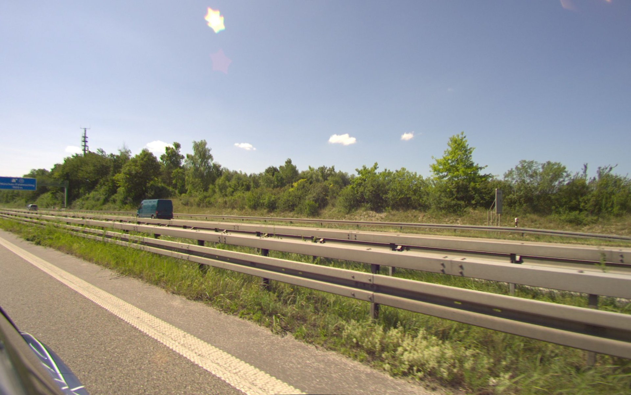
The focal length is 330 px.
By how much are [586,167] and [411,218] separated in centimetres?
1408

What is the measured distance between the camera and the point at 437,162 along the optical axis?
32704mm

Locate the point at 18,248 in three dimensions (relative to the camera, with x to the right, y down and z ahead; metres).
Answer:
(-9.61, 1.66, 10.78)

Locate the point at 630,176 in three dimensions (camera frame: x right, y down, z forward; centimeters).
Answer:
(2284, -139, 2341)

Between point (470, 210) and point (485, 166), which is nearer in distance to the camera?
point (470, 210)

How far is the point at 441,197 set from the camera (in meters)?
30.3

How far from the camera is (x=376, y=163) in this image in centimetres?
3894

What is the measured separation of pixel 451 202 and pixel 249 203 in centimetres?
2905

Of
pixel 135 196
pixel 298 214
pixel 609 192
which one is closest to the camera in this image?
pixel 609 192

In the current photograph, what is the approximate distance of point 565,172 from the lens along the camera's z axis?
24.6 meters

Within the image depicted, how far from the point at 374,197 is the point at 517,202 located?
44.0ft

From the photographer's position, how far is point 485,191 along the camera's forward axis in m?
28.8

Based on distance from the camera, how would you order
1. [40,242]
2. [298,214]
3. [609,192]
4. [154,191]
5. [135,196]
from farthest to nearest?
[135,196]
[154,191]
[298,214]
[609,192]
[40,242]

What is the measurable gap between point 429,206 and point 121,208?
64.8 metres

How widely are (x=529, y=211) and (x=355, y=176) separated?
1755 centimetres

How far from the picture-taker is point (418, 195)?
114 feet

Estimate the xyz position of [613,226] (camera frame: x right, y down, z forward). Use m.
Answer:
(20.47, 1.96, 22.14)

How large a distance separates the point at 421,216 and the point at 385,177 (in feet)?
22.1

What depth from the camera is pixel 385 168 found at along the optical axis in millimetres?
37390

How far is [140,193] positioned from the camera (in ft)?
229

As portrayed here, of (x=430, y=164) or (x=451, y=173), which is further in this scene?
(x=430, y=164)

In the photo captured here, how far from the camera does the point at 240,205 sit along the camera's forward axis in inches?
2018

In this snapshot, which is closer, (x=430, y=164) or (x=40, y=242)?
(x=40, y=242)
